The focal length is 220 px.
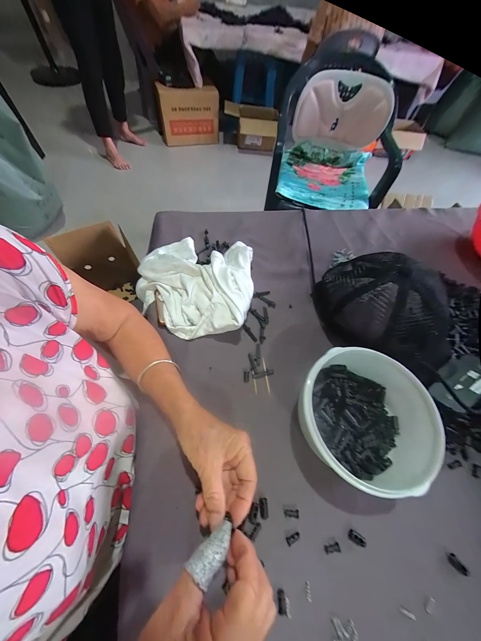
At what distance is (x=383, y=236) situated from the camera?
54.7cm

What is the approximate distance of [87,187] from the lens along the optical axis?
1515 mm

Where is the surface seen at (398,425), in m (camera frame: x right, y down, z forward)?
(0.226, 0.150, 0.312)

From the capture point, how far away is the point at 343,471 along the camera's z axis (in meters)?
0.23

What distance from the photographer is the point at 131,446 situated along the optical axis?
0.942ft

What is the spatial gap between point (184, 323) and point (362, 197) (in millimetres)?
881

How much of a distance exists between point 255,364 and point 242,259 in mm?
196

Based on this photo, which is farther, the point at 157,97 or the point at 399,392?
the point at 157,97

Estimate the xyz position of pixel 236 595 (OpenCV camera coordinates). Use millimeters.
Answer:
(-3, 212, 169)

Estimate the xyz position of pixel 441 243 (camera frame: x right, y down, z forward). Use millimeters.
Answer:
(493, -189, 537)

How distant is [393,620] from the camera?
0.764 feet

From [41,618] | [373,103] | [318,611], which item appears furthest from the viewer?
[373,103]

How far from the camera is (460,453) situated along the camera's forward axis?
309 millimetres

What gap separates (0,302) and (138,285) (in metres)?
0.26

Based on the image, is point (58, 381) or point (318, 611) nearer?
point (58, 381)

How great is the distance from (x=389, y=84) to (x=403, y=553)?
1162 millimetres

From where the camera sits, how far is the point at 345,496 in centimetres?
28.2

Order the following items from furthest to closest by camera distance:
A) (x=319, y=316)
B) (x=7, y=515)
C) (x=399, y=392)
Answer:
(x=319, y=316) → (x=399, y=392) → (x=7, y=515)

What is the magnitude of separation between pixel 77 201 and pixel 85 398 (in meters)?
1.89

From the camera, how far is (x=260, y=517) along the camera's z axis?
265 millimetres

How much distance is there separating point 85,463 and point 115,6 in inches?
88.91

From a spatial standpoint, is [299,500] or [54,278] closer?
[54,278]

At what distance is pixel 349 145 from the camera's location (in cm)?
87.3
